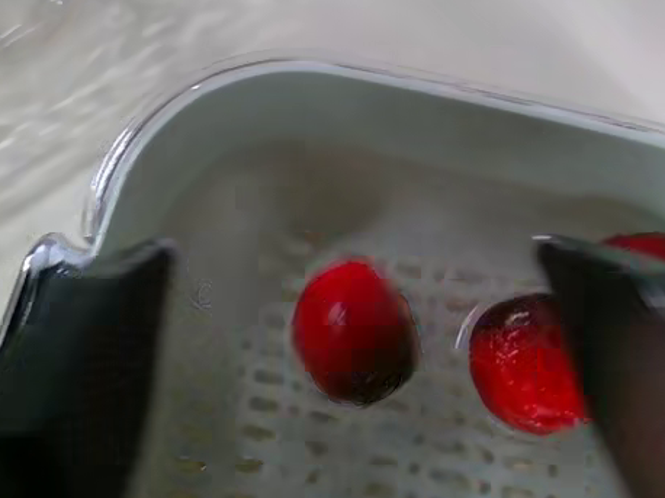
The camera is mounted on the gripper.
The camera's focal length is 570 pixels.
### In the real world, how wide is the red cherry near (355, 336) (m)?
0.026 m

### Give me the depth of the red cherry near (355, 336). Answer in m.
0.118 m

